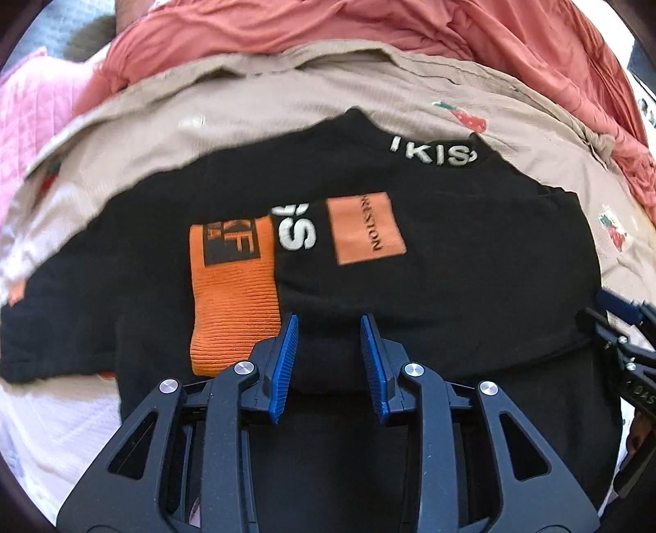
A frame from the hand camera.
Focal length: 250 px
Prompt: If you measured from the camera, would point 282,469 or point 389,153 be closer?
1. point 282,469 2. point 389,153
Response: 1

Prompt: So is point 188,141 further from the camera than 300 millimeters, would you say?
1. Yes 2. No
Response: 2

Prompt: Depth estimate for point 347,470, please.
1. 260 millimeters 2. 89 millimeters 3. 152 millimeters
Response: 2

